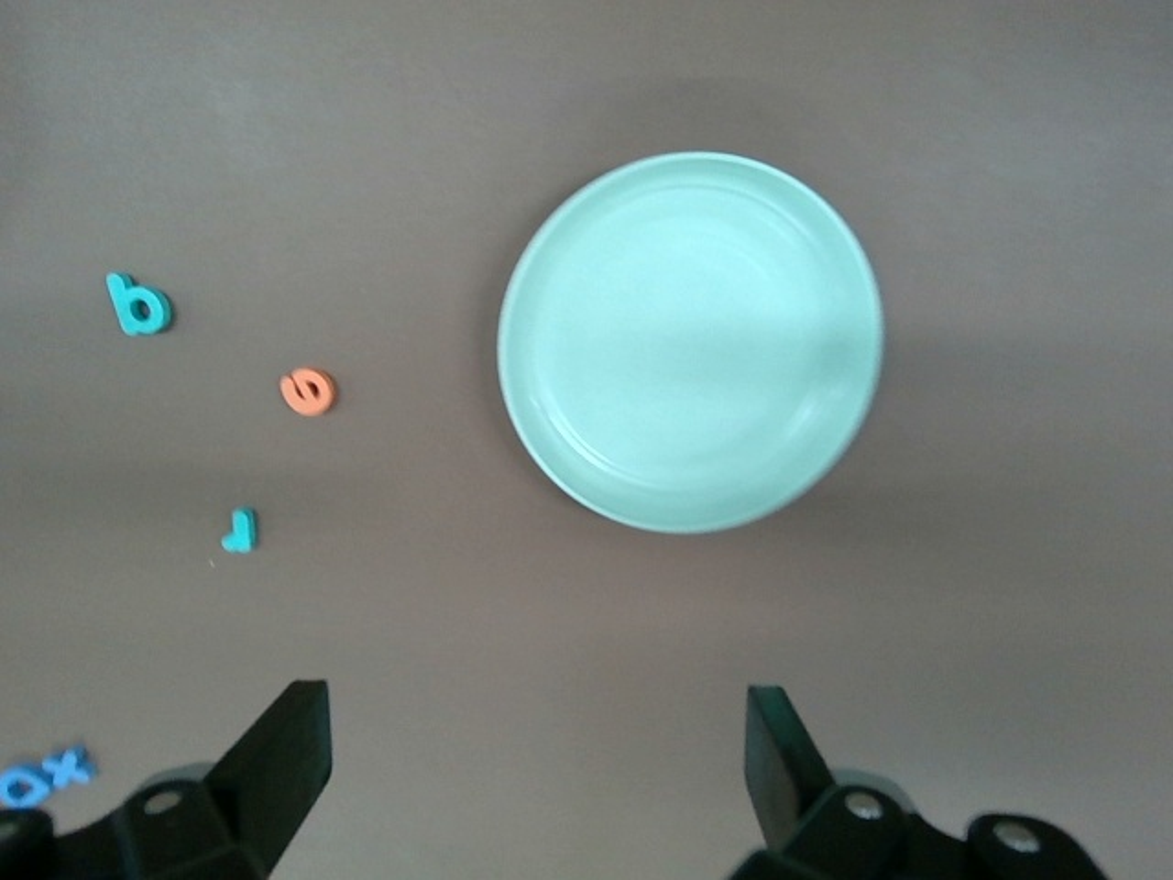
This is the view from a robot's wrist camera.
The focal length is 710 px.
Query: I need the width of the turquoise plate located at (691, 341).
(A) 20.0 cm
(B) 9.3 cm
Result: (A)
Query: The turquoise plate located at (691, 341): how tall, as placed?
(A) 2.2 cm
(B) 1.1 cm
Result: (A)
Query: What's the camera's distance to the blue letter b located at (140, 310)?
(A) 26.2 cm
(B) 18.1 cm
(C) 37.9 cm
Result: (C)
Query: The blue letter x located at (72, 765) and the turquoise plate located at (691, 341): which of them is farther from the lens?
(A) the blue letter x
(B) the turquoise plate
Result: (A)
